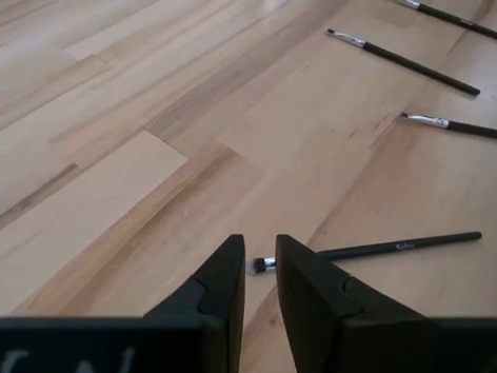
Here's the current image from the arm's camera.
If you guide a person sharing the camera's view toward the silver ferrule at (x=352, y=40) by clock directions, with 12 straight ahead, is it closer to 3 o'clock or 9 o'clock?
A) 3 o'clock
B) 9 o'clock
A
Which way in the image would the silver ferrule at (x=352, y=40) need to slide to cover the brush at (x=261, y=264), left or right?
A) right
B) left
B
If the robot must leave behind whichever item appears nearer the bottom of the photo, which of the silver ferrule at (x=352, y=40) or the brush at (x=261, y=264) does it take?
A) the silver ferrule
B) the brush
A
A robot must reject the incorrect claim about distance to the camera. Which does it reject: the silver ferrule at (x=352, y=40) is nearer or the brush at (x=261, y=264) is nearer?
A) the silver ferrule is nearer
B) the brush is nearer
A
